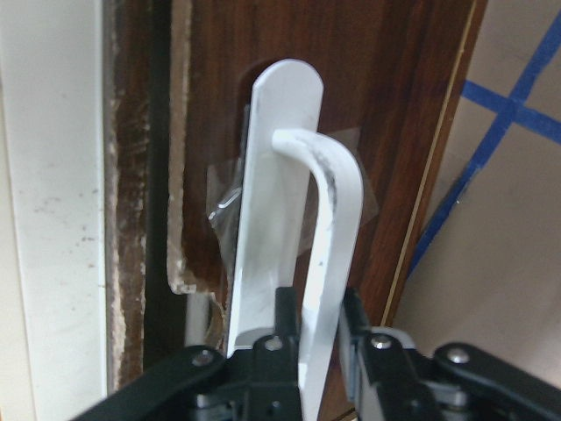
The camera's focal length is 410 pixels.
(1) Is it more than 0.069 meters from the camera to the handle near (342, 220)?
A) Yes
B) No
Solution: A
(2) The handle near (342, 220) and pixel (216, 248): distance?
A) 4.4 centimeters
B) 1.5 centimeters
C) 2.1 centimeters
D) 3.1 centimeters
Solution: A
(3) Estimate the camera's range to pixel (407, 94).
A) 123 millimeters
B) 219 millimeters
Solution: B
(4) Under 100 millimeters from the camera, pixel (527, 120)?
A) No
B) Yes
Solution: A
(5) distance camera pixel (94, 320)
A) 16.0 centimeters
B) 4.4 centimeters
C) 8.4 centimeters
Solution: A
